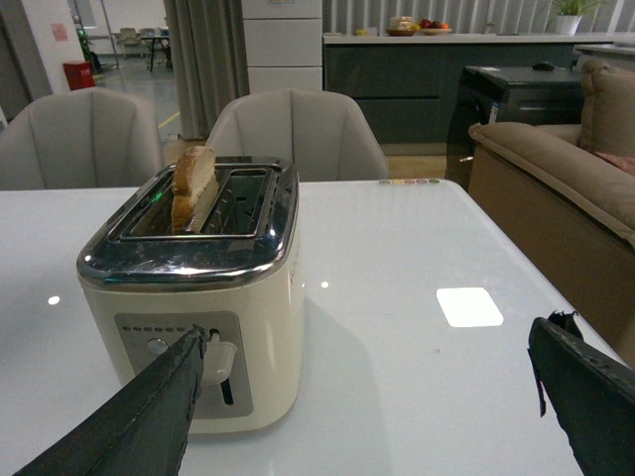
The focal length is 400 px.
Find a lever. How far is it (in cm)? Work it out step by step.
Location: (218, 359)
Endpoints: (215, 384), (222, 341)
Apparent size = sqrt((222 - 215)^2 + (384 - 341)^2) = 44 px
Physical size ≈ 2.8 cm
Distance from the camera = focal length * physical size / apparent size = 400 * 2.8 / 44 = 25.5 cm
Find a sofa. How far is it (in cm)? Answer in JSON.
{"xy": [557, 179], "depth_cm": 118.2}
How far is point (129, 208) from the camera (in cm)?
33.0
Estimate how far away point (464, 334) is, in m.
0.468
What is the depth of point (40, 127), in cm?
98.2
